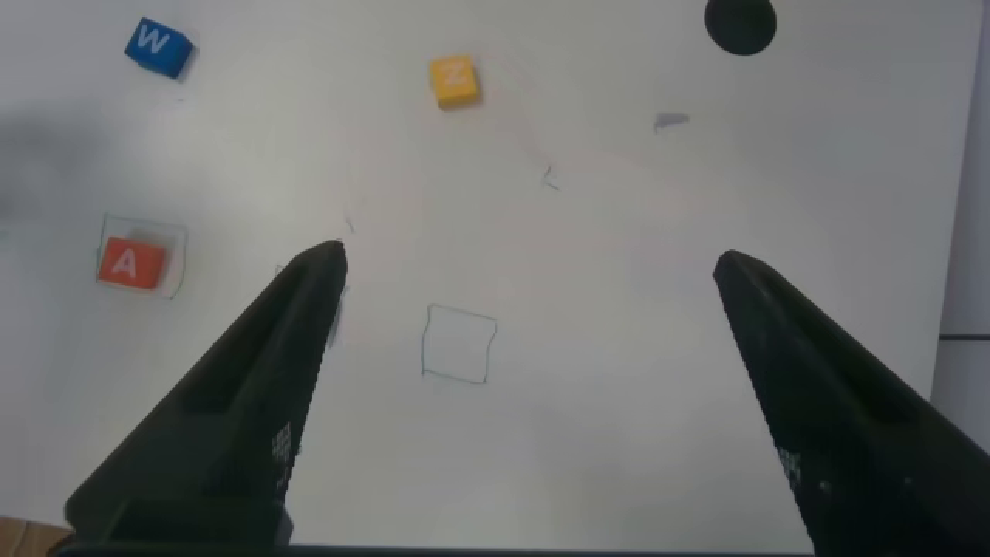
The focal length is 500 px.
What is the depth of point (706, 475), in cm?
36.3
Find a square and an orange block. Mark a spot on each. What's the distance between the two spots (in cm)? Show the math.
Square: pixel (458, 334), depth ≈ 35.8 cm
Orange block: pixel (132, 263), depth ≈ 33.0 cm
Difference across the image ≈ 22.0 cm
Depth difference = 35.8 - 33.0 = 2.8 cm
Distance = √(difference across the image² + depth difference²) = √(22.0² + 2.8²) = 22.2 cm
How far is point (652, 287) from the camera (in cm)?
37.2
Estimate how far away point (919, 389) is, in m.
0.38
